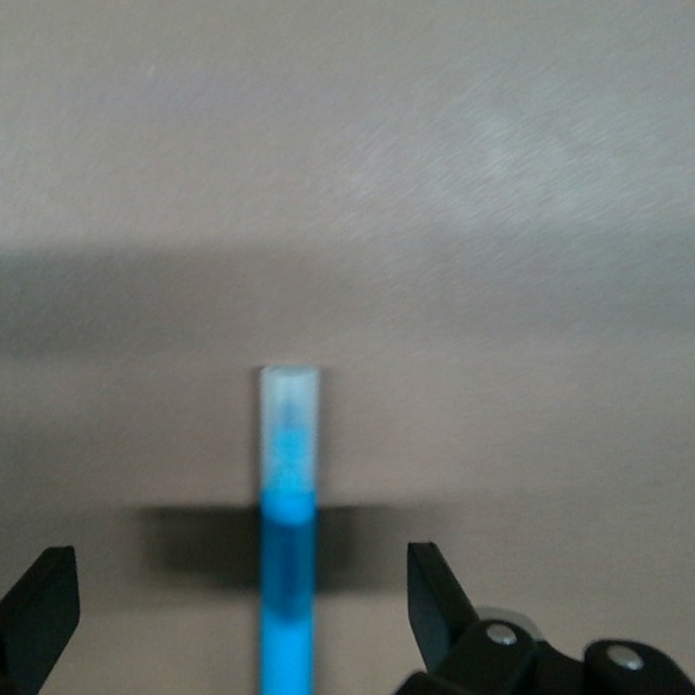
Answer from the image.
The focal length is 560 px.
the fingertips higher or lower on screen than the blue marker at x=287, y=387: Lower.
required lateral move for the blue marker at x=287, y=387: Right.
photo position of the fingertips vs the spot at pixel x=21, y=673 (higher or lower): Higher.
